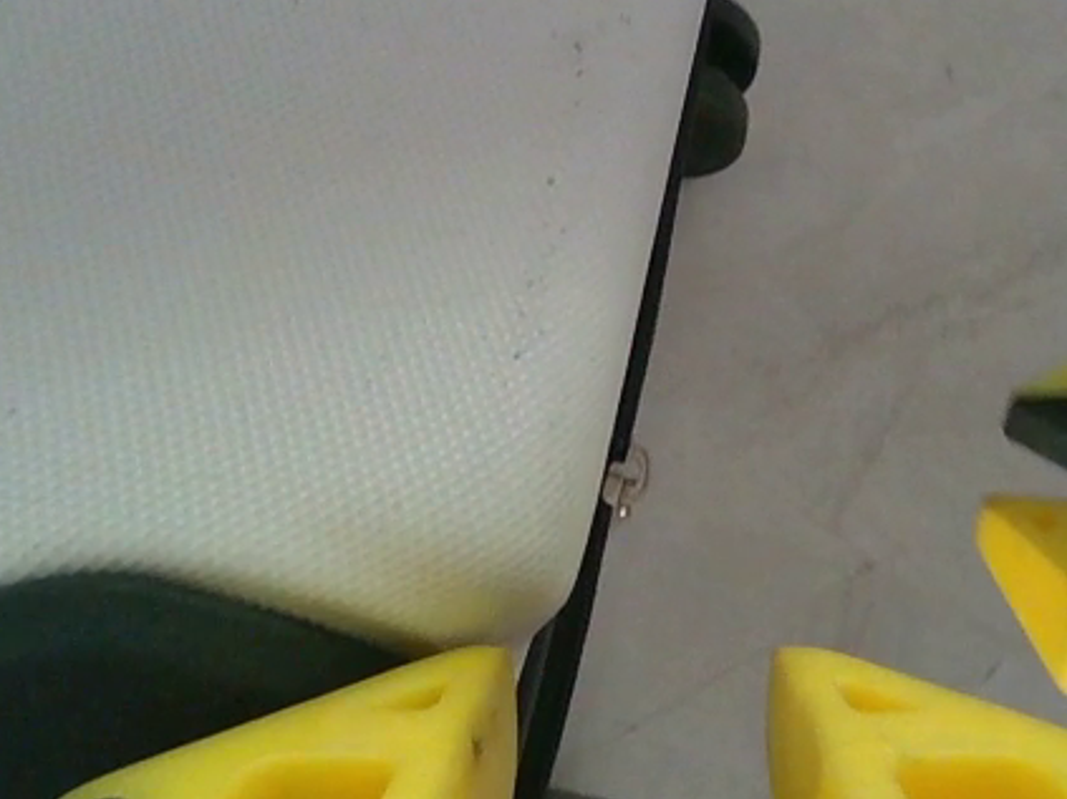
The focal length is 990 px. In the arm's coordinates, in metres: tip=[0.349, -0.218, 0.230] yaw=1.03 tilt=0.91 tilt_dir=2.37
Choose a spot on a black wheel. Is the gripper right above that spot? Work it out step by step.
Black wheel: pixel (717, 129)
Going straight down, the gripper lands at: (432, 747)
Error right in the image ≈ 0.076 m
Error up in the image ≈ 0.189 m
Image right, in the arm's axes = (cos(yaw), sin(yaw)) = (cos(1.03), sin(1.03)) = (0.515, 0.857)
Image up, in the arm's axes = (-sin(yaw), cos(yaw)) = (-0.857, 0.515)
Move = error right × image right + error up × image up = 0.076 × (0.515, 0.857) + 0.189 × (-0.857, 0.515) = (-0.123, 0.162) m
Goal = tip + move = (0.349, -0.218) + (-0.123, 0.162) = (0.226, -0.056) m
Length of the move = √((-0.123)² + 0.162²) = 0.203 m
Lined up (within 0.02 m)? 0.203 ≥ 0.02, so no
